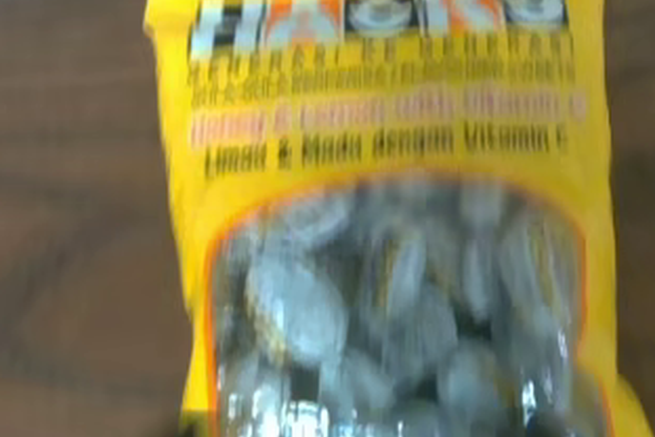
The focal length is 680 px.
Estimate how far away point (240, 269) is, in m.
0.143
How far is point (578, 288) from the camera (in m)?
0.142
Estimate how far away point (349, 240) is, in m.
0.143
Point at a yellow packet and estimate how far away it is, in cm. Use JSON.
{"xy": [374, 28], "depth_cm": 15.6}
